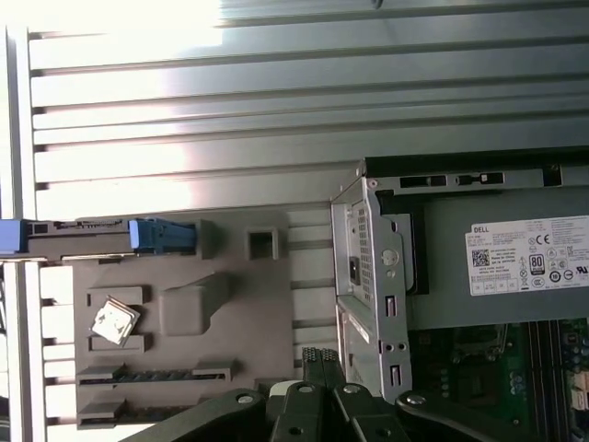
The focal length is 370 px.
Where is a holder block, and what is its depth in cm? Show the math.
Location: (185, 305)
Edge pixels: (190, 283), (205, 330)
Apparent size = sqrt((205 - 190)**2 + (330 - 283)**2) = 49 px
Physical size ~ 3.1 cm
Depth = focal length * physical size / apparent size = 370 * 3.1 / 49 = 23.4 cm
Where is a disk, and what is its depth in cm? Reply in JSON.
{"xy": [164, 236], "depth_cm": 25.1}
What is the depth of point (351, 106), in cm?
38.1
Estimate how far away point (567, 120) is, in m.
0.383
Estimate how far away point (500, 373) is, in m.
0.352
